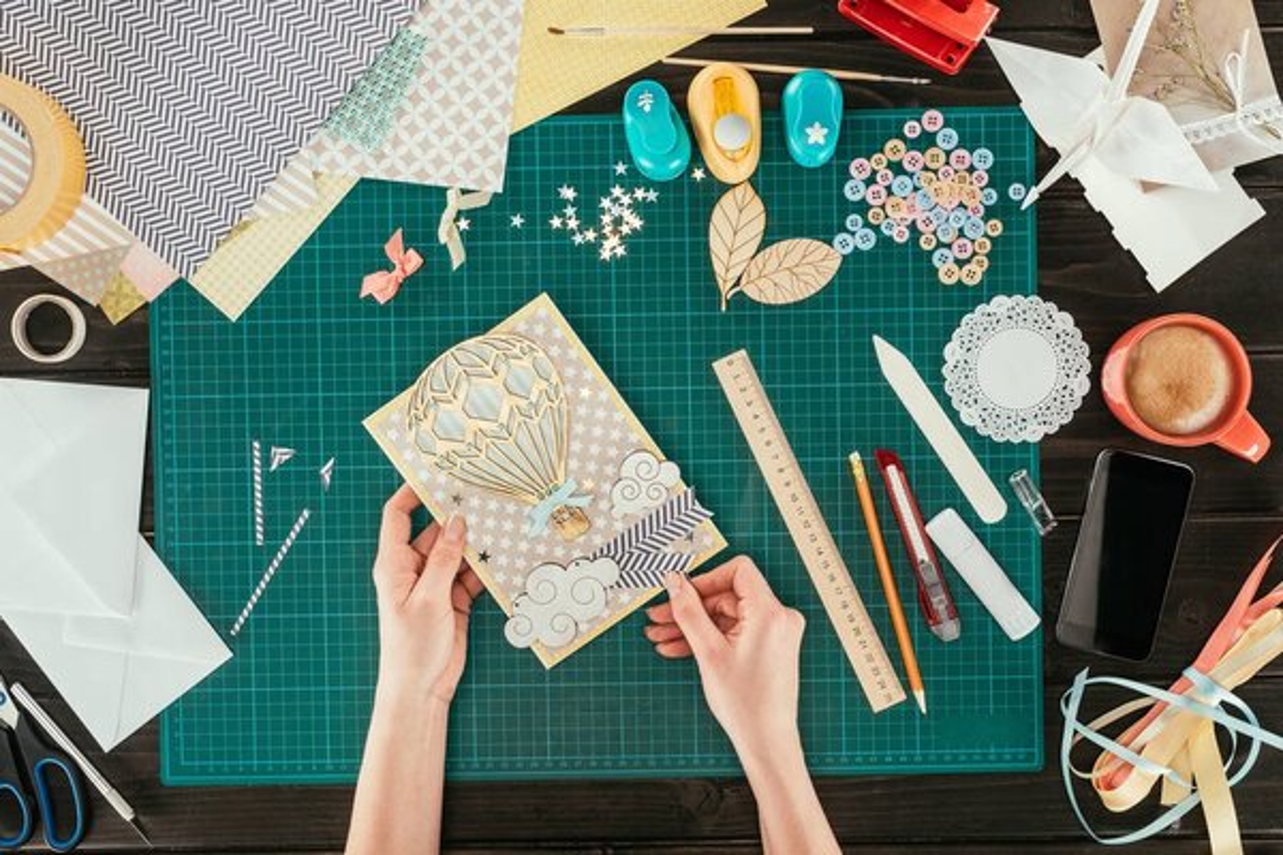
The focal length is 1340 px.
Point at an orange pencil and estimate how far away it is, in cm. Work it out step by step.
Pixel: (888, 582)
Edges: (854, 452), (924, 714)
Apparent span = √((924 - 854)² + (714 - 452)²) = 271 px
True span ≈ 18.4 cm
Distance = focal length × true span / apparent span = 1340 × 18.4 / 271 = 91.0 cm
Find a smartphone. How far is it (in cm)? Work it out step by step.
Pixel: (1125, 554)
Edges: (1100, 653), (1149, 456)
Apparent span = √((1149 - 1100)² + (653 - 456)²) = 203 px
True span ≈ 13.6 cm
Distance = focal length × true span / apparent span = 1340 × 13.6 / 203 = 89.8 cm
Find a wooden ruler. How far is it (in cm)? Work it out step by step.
Pixel: (807, 531)
Edges: (730, 355), (892, 706)
Apparent span = √((892 - 730)² + (706 - 355)²) = 387 px
True span ≈ 26.2 cm
Distance = focal length × true span / apparent span = 1340 × 26.2 / 387 = 90.7 cm
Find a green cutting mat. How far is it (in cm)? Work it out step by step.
Pixel: (678, 405)
Edges: (159, 514), (1031, 449)
Apparent span = √((1031 - 159)² + (514 - 449)²) = 874 px
True span ≈ 59.5 cm
Distance = focal length × true span / apparent span = 1340 × 59.5 / 874 = 91.2 cm
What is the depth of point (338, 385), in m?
0.911
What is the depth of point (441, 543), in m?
0.900
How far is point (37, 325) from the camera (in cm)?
91.1
